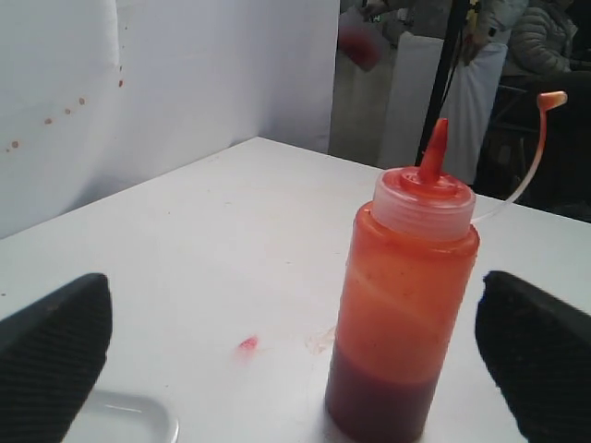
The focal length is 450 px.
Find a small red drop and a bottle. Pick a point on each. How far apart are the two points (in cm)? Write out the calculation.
Small red drop: at (247, 345), depth: about 37.9 cm
Bottle: at (404, 304), depth: about 25.4 cm
Offset across the image: about 11.8 cm
Depth offset = 37.9 - 25.4 = 12.5 cm
Total distance = sqrt(offset across the image^2 + depth offset^2) = sqrt(11.8^2 + 12.5^2) = 17.2 cm
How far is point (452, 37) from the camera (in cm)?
136.1
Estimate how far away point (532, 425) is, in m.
0.09
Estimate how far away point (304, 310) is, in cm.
42.4
